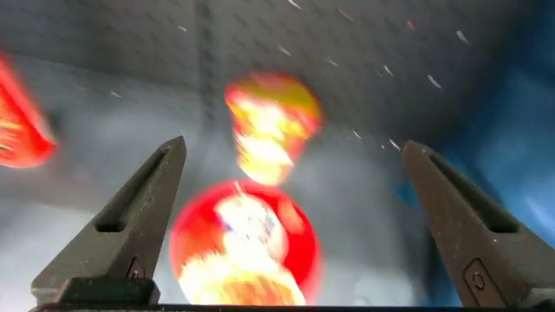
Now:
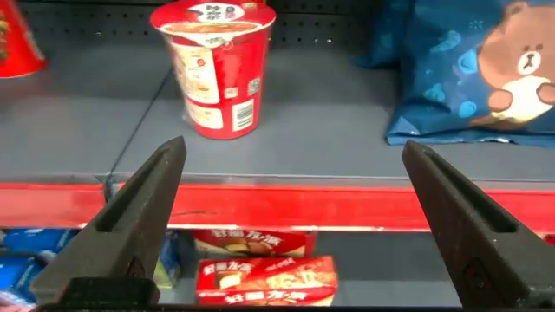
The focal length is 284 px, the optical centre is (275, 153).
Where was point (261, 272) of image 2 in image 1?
out of view
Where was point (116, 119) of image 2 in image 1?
hidden
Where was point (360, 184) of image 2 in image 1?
out of view
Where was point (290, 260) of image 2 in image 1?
out of view
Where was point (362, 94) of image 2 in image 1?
[384, 261]
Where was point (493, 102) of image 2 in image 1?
out of view
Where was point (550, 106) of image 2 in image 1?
out of view
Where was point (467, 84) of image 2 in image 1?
out of view
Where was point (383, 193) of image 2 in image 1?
out of view
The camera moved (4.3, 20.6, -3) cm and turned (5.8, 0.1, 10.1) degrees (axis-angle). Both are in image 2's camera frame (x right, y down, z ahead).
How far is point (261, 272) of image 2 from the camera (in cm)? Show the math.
Match in image 1: out of view, so can't triangulate
Depth by eye ≈ 46.0 cm
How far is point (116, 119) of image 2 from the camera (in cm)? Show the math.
Match in image 1: hidden, so can't triangulate
Depth by eye ≈ 29.4 cm
